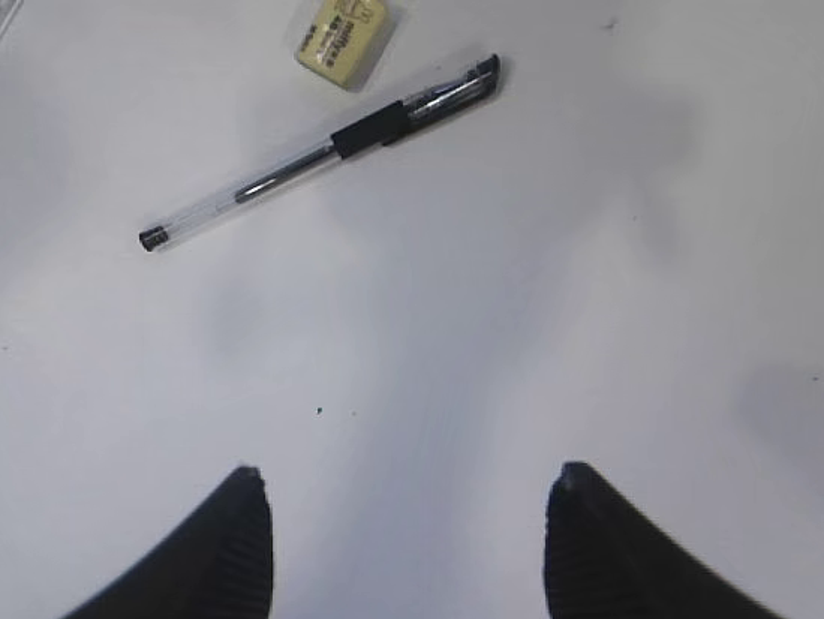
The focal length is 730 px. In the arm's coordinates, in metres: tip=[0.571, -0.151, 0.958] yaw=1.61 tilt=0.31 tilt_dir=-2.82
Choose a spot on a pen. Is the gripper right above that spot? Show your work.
Pen: pixel (435, 104)
Where the gripper would land: (432, 343)
Gap right in the image: about 0.001 m
Gap up in the image: about 0.090 m
Image right, in the arm's axes = (cos(yaw), sin(yaw)) = (cos(1.61), sin(1.61)) = (-0.039, 0.999)
Image up, in the arm's axes = (-sin(yaw), cos(yaw)) = (-0.999, -0.039)
Move = gap right * image right + gap up * image up = 0.001 * (-0.039, 0.999) + 0.090 * (-0.999, -0.039) = (-0.090, -0.003) m
Target = tip + move = (0.571, -0.151) + (-0.090, -0.003) = (0.481, -0.154) m
Length of the move = sqrt((-0.090)^2 + (-0.003)^2) = 0.090 m
Lined up (within 0.02 m)? 0.090 >= 0.02, so no
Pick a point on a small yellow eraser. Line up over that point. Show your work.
Small yellow eraser: pixel (342, 33)
Where the gripper would land: (432, 343)
Gap right in the image: about -0.034 m
Gap up in the image: about 0.114 m
Image right, in the arm's axes = (cos(yaw), sin(yaw)) = (cos(1.61), sin(1.61)) = (-0.039, 0.999)
Image up, in the arm's axes = (-sin(yaw), cos(yaw)) = (-0.999, -0.039)
Move = gap right * image right + gap up * image up = -0.034 * (-0.039, 0.999) + 0.114 * (-0.999, -0.039) = (-0.113, -0.038) m
Target = tip + move = (0.571, -0.151) + (-0.113, -0.038) = (0.458, -0.189) m
Length of the move = sqrt((-0.113)^2 + (-0.038)^2) = 0.119 m
Lined up before the move (within 0.02 m)? 0.119 >= 0.02, so no
